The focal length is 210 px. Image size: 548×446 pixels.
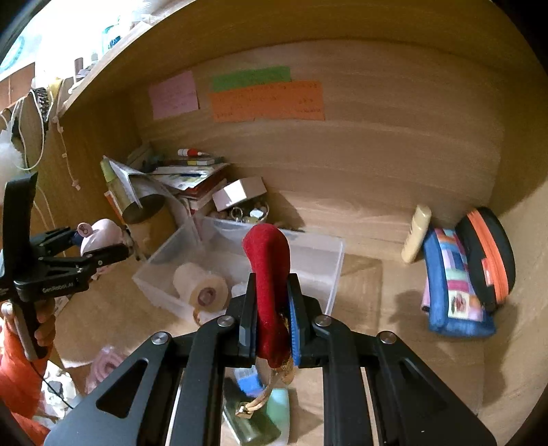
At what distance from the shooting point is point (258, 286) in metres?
0.095

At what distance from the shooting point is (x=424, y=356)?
0.181 m

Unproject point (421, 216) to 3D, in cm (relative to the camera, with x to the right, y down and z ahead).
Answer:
(22.1, -1.8, 25.4)

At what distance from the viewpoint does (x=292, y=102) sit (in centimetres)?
28.7

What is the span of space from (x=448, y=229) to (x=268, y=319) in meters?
0.356

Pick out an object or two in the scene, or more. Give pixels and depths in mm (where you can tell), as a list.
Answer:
- cream tube (415, 233): 271 mm
- bin (336, 270)
- orange-and-black case (486, 254)
- green bottle (253, 422)
- red velvet pouch (269, 268): 103 mm
- blue pouch (455, 294)

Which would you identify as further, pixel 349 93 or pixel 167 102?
pixel 167 102

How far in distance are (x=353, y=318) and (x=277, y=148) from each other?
0.293m

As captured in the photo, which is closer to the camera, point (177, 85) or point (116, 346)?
point (116, 346)

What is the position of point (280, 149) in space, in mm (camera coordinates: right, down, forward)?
(17, -135, 346)

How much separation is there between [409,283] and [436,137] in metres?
0.231

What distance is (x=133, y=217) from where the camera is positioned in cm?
31.2

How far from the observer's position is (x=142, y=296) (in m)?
0.314

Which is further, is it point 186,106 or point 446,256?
point 186,106

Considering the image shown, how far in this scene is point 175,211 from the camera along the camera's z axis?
1.228ft

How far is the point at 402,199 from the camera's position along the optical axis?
0.992 ft

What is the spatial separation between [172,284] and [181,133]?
1.029ft

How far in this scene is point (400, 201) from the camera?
12.05 inches
